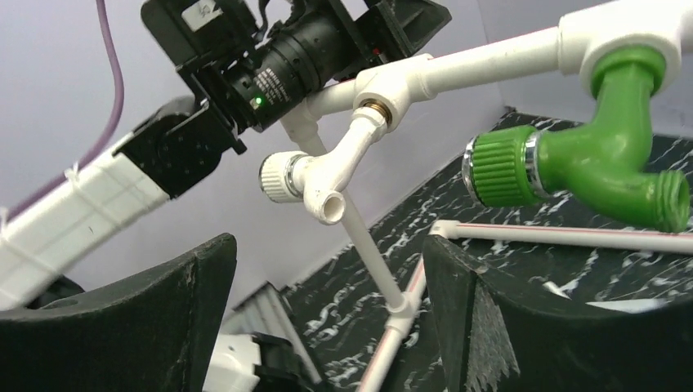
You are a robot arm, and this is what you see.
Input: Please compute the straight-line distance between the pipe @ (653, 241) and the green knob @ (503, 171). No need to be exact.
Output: 46 cm
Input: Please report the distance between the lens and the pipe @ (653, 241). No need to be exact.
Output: 46 cm
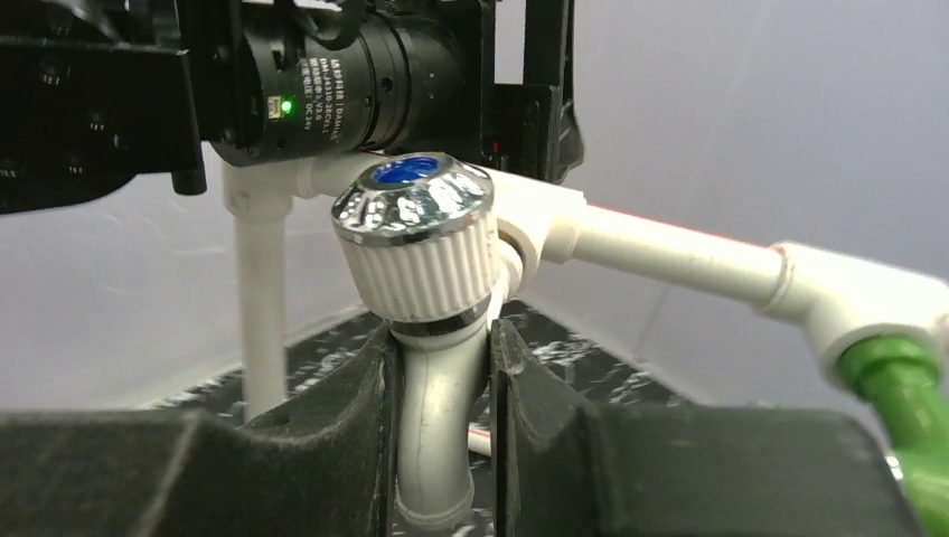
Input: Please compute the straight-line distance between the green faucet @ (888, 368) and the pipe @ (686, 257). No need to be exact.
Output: 8 cm
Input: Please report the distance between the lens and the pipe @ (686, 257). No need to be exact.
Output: 21 cm
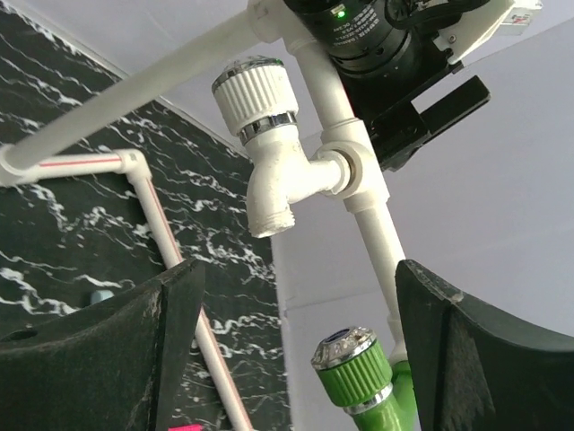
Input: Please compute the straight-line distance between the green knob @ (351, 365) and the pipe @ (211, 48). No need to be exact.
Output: 25 cm
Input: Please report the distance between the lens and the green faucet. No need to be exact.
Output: 20 cm
